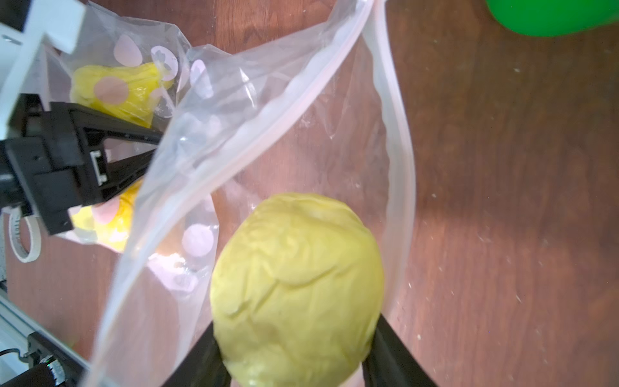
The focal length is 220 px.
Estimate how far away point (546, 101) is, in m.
0.124
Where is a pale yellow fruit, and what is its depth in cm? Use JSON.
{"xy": [297, 285], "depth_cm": 6.7}
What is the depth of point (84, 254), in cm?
30.9
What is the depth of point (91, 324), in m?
0.319
